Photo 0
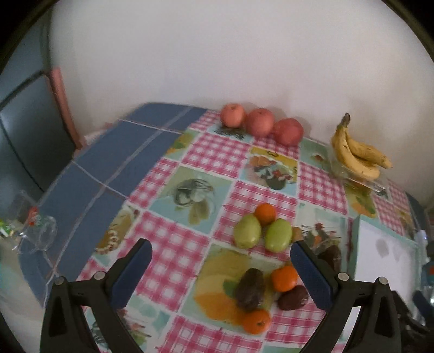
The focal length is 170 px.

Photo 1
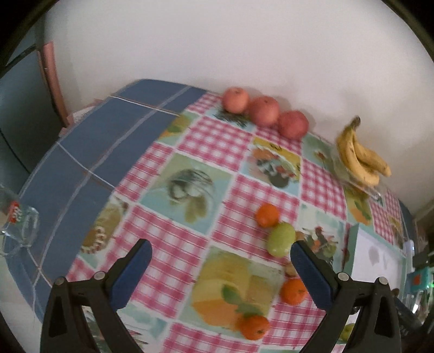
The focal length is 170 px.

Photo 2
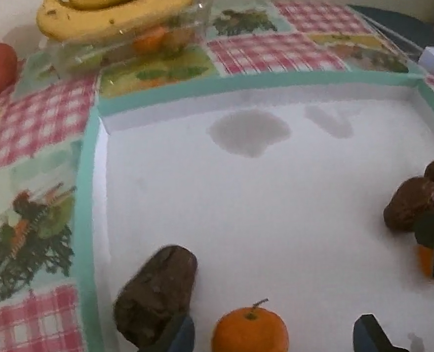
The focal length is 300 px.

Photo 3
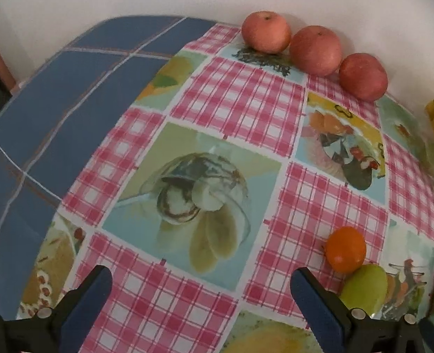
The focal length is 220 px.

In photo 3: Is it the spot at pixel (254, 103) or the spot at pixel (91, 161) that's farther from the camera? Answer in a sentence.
As for the spot at pixel (254, 103) and the spot at pixel (91, 161), the farther away is the spot at pixel (254, 103).
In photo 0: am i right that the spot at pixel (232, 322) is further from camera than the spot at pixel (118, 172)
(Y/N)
N
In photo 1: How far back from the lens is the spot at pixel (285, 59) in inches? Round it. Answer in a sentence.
The depth of the spot at pixel (285, 59) is 12 inches.
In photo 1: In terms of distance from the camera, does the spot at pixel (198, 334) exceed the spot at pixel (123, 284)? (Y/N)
Y
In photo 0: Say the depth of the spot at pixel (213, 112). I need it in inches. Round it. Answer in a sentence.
The spot at pixel (213, 112) is at a depth of 20 inches.
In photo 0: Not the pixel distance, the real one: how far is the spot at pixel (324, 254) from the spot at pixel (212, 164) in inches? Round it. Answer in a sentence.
The vector from the spot at pixel (324, 254) to the spot at pixel (212, 164) has a length of 11 inches.
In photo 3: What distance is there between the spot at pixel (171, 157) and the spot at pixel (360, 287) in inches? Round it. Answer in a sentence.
In the real scene, the spot at pixel (171, 157) and the spot at pixel (360, 287) are separated by 7 inches, point to point.
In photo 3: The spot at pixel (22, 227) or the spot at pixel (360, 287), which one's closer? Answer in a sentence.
Of the spot at pixel (360, 287) and the spot at pixel (22, 227), nearest the camera position is the spot at pixel (360, 287).
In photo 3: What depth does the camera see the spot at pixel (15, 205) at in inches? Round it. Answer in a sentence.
The image puts the spot at pixel (15, 205) at a depth of 6 inches.
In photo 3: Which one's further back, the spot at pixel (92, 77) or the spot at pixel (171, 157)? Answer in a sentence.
Looking at the spot at pixel (92, 77) and the spot at pixel (171, 157), the one further back is the spot at pixel (92, 77).
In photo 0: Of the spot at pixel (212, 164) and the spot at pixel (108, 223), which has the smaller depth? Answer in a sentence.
In the depth comparison of the spot at pixel (212, 164) and the spot at pixel (108, 223), the closer one is the spot at pixel (108, 223).
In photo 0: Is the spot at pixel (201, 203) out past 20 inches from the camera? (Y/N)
N
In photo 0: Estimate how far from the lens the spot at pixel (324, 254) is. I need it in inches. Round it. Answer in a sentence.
Judging by eye, the spot at pixel (324, 254) is 9 inches from the camera.
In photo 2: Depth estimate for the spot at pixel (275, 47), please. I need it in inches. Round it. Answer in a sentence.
Judging by eye, the spot at pixel (275, 47) is 13 inches from the camera.
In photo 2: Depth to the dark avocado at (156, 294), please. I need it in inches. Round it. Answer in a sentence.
The dark avocado at (156, 294) lies at roughly 5 inches from the camera.
